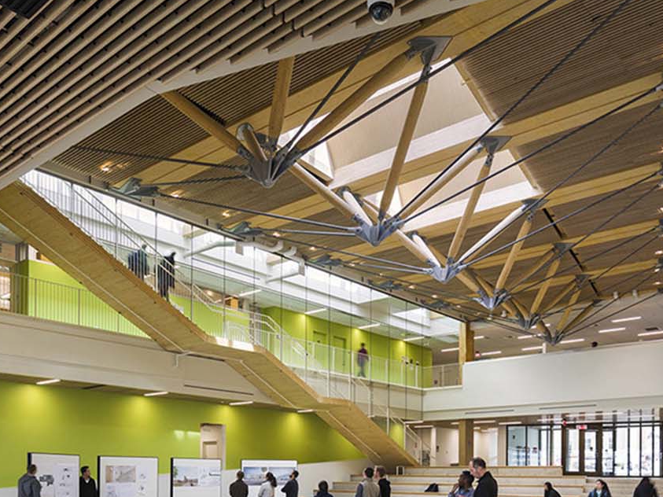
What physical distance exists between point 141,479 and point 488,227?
33.9 ft

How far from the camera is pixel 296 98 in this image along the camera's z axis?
14279 mm

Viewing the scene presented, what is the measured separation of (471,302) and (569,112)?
617 inches

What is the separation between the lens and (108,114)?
7278mm

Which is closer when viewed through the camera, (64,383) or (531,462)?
(64,383)

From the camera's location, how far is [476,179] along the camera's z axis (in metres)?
18.8

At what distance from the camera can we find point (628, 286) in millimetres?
30142

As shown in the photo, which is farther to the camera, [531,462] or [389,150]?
[531,462]

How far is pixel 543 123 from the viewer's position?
1546cm

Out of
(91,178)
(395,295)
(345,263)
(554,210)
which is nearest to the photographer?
(91,178)

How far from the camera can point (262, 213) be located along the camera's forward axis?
58.1ft

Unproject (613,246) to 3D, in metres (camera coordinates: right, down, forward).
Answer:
(7.60, -0.05, 24.02)

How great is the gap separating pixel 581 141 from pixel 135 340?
11796 mm

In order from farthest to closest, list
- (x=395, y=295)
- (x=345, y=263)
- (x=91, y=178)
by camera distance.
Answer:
1. (x=395, y=295)
2. (x=345, y=263)
3. (x=91, y=178)

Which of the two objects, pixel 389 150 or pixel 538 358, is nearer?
pixel 389 150

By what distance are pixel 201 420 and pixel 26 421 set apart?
5.98 metres

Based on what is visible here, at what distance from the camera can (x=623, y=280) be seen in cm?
2903

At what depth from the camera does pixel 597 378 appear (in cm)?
2915

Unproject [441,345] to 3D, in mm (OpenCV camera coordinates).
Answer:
(4879, 4313, 39266)

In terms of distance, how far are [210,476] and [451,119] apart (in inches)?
420

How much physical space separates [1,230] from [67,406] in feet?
15.9

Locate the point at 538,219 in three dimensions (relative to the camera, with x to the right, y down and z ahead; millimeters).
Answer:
(4987, -686, 21516)

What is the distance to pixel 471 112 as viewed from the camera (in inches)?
685
